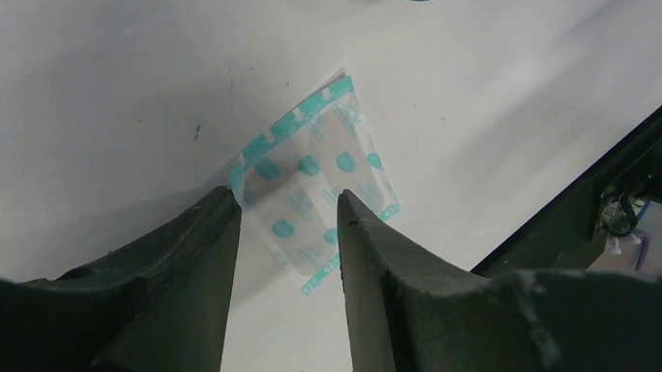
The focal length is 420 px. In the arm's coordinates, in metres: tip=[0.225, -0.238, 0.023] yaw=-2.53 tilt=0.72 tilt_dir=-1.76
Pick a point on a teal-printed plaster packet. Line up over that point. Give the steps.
Teal-printed plaster packet: at (312, 157)
Spot straight below the gripper: (266, 176)
Offset right in the image ≈ 0.022 m
Offset up in the image ≈ 0.003 m
Image right, in the arm's axes = (cos(yaw), sin(yaw)) = (cos(-2.53), sin(-2.53)) = (-0.819, -0.574)
Image up, in the arm's axes = (-sin(yaw), cos(yaw)) = (0.574, -0.819)
Move = offset right × image right + offset up × image up = 0.022 × (-0.819, -0.574) + 0.003 × (0.574, -0.819) = (-0.016, -0.015) m
New position = tip + move = (0.225, -0.238) + (-0.016, -0.015) = (0.209, -0.253) m
Distance to move = √((-0.016)² + (-0.015)²) = 0.022 m
Lined up already (within 0.02 m)? 0.022 ≥ 0.02, so no
